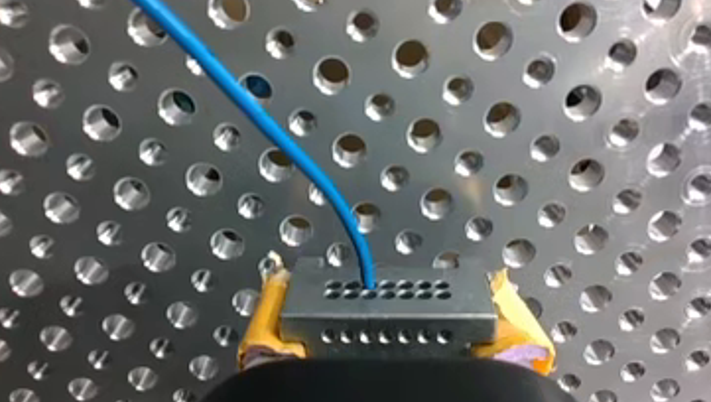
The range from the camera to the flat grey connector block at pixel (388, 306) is 11.5 cm.
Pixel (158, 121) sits 15.4 cm from the camera.
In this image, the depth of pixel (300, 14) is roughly 14.3 cm.
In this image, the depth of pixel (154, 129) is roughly 15.5 cm.
